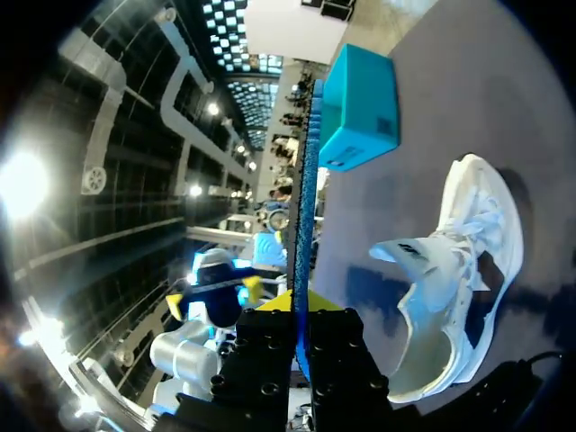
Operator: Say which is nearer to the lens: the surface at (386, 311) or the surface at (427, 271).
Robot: the surface at (427, 271)
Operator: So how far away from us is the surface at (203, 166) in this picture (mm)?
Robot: roughly 6134 mm
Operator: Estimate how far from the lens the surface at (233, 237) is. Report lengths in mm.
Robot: roughly 5867 mm
